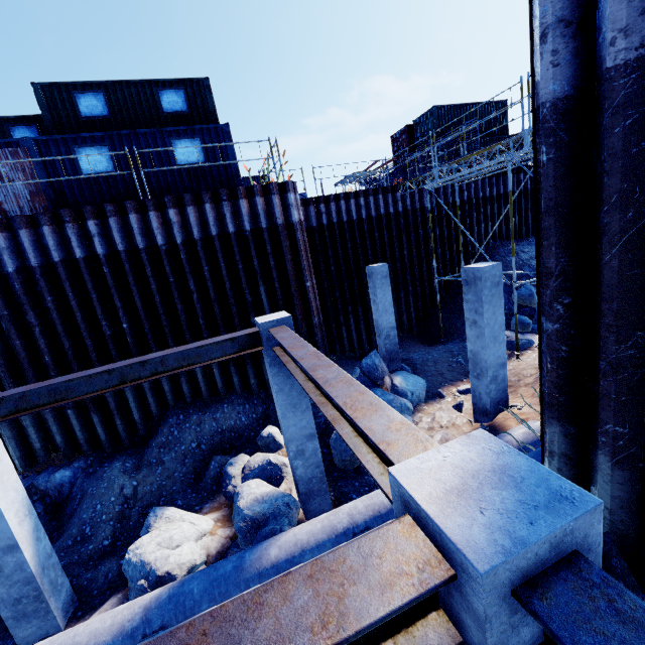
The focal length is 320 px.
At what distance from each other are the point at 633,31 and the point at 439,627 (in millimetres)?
3729

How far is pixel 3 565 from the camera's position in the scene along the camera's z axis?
16.5 feet

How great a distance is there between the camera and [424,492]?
57.1 inches

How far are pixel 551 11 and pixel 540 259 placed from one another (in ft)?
6.56

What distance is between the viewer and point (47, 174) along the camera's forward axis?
10.0 meters

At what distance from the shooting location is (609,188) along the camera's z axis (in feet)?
8.20

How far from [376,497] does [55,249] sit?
9.70m

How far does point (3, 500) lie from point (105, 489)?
3.27 meters

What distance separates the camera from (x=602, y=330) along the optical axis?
2795mm

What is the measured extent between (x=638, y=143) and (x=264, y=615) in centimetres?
363

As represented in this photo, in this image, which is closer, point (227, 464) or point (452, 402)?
point (227, 464)

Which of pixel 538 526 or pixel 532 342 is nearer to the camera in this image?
pixel 538 526

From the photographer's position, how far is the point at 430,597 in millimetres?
1425

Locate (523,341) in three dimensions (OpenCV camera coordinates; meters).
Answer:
(7.63, 0.71, 12.24)

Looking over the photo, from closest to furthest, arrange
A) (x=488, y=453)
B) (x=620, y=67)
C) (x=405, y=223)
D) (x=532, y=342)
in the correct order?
1. (x=488, y=453)
2. (x=620, y=67)
3. (x=532, y=342)
4. (x=405, y=223)

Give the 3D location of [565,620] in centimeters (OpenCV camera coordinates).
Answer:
(78, 96, 104)

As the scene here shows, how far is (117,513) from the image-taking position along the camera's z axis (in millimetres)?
7590

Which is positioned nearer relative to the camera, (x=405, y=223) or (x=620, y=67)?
(x=620, y=67)

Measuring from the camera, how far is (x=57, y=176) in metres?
10.1

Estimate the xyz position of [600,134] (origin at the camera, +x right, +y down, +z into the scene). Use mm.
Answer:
(2176, -1473, 2527)

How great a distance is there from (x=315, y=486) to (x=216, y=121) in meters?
14.2

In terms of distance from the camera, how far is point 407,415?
8617 millimetres

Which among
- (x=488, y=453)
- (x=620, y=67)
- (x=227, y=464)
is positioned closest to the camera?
(x=488, y=453)
